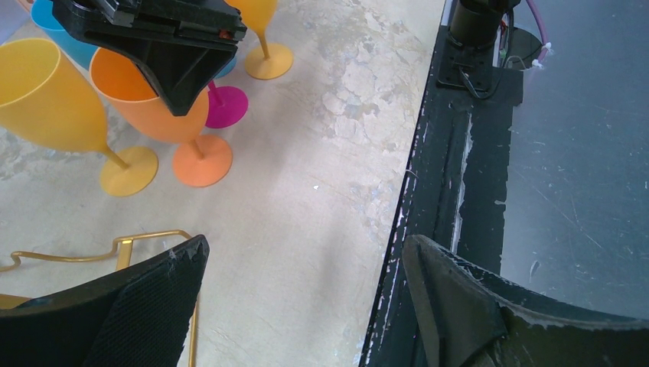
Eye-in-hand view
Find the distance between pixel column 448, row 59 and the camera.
46.2 cm
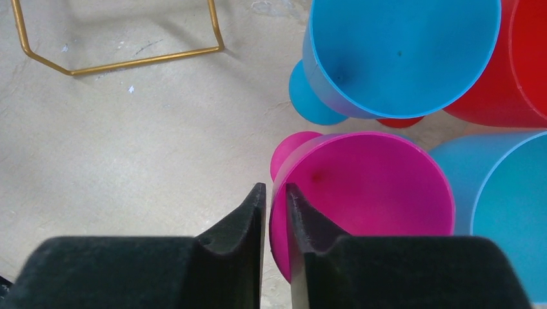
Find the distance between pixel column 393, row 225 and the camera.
16.3 cm
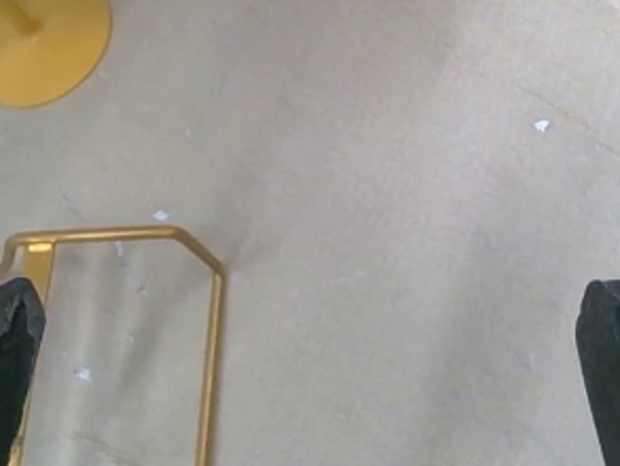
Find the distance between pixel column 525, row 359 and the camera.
33.9 cm
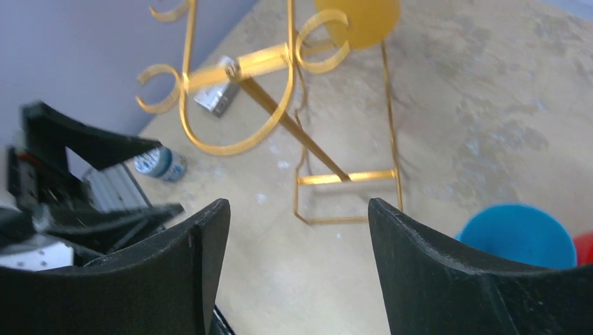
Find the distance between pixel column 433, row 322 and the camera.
7.8 cm
